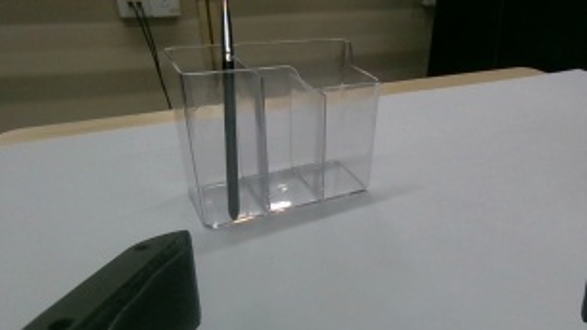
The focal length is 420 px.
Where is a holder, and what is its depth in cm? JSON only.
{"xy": [305, 93], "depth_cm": 25.3}
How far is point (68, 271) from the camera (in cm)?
23.6
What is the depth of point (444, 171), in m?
0.362
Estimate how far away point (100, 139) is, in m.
0.377
